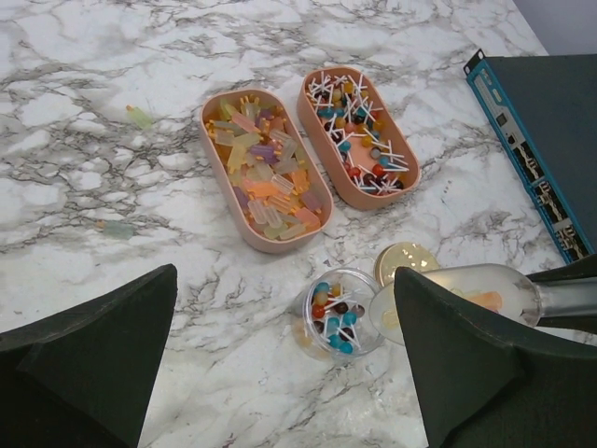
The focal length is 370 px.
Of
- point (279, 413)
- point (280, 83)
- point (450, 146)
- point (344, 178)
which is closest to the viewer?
point (279, 413)

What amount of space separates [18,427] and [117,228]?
1.085 ft

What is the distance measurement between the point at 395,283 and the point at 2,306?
1.142 ft

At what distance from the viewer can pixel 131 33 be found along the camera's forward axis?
0.46 m

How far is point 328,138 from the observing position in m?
0.43

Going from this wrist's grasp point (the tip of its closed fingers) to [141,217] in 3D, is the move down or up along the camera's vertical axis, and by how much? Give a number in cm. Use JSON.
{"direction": "up", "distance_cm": 3.0}

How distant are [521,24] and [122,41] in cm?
73.3

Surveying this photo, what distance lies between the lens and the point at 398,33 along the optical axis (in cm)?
60.4

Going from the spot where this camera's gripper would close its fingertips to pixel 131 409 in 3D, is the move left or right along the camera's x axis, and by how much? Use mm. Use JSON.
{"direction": "left", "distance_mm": 44}

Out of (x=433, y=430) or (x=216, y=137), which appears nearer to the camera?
(x=433, y=430)

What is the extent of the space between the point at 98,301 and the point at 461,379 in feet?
0.33

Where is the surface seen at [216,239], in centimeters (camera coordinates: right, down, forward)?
(-9.1, 1.2, 39.1)

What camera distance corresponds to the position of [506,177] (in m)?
0.54

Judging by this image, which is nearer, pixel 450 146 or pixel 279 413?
pixel 279 413

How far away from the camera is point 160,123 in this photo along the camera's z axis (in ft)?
1.40

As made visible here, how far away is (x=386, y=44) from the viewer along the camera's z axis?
58.6cm

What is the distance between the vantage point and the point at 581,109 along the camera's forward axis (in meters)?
0.58

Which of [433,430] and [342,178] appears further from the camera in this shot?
[342,178]

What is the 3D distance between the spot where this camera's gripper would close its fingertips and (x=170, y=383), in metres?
0.24

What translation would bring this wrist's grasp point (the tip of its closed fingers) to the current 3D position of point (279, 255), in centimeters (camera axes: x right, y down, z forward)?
(-1.8, 1.0, 25.4)

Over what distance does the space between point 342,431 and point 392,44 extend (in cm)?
56.0

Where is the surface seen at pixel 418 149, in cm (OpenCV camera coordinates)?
(16.5, -11.1, 51.7)

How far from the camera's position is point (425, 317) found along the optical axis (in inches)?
4.43

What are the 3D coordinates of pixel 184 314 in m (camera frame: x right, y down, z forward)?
(-0.114, 0.083, 0.354)

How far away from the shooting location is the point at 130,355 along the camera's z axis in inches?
4.25

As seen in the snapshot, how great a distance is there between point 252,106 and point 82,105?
190 millimetres

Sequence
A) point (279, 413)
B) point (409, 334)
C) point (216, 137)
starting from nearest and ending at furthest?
1. point (409, 334)
2. point (279, 413)
3. point (216, 137)
